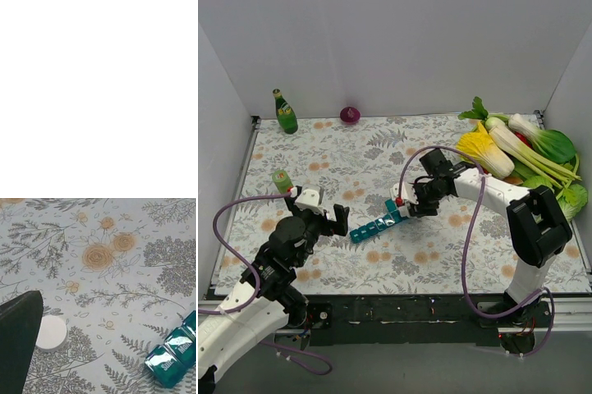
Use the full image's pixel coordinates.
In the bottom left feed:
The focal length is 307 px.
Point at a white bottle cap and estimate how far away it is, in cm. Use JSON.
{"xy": [51, 332], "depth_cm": 33.8}
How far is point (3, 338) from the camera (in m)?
0.107
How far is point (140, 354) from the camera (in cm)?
34.0
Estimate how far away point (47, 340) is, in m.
0.333
